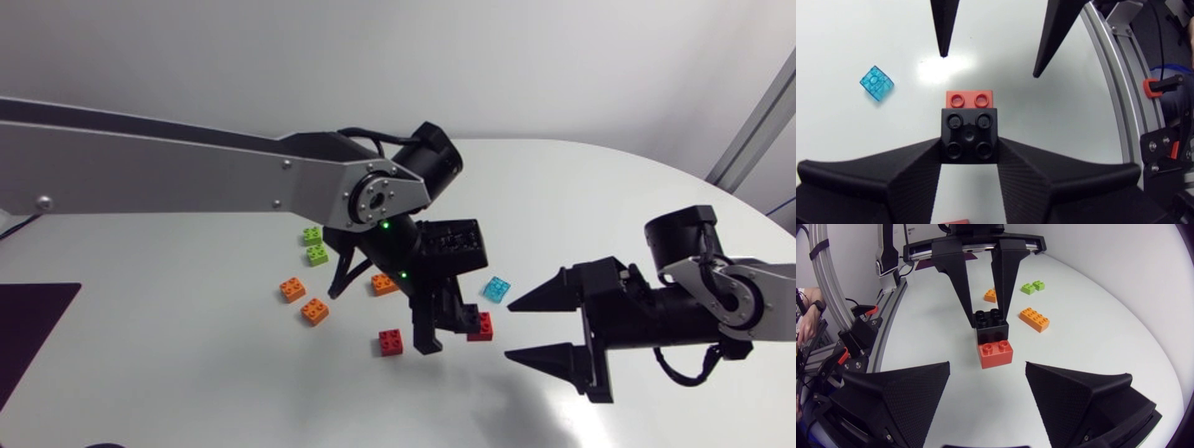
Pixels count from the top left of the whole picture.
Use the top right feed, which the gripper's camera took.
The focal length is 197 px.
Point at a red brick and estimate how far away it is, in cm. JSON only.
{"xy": [969, 99], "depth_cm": 13.5}
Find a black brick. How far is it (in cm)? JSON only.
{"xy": [970, 132], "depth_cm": 11.1}
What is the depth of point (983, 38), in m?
0.271
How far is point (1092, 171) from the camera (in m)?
0.041
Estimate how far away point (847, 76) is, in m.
0.251
